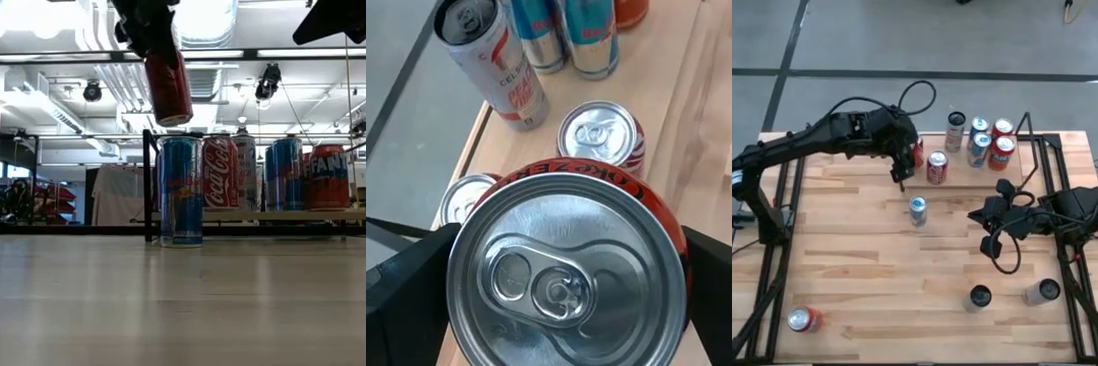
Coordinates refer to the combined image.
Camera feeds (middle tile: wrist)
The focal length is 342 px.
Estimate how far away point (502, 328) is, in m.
0.077
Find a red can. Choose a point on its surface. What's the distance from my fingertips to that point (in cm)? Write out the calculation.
Where the fingertips would meet: pixel (566, 239), depth ≈ 11.0 cm
Red can: pixel (566, 266), depth ≈ 7.4 cm
Forward = object depth - fingertip depth = 7.4 - 11.0 = -3.6 cm
Right of the fingertips ≈ -0.3 cm
Down from the fingertips ≈ 0.0 cm
Total distance = sqrt(forward^2 + right^2 + down^2) = sqrt((-3.6)^2 + (-0.3)^2 + 0.0^2) = 3.6 cm
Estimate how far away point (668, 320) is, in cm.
7.0
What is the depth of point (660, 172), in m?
0.383
